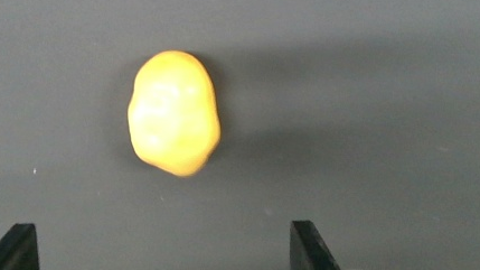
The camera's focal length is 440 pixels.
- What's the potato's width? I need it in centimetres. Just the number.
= 6.6
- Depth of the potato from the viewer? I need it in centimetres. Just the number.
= 30.4
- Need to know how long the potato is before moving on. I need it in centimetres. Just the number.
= 9.4
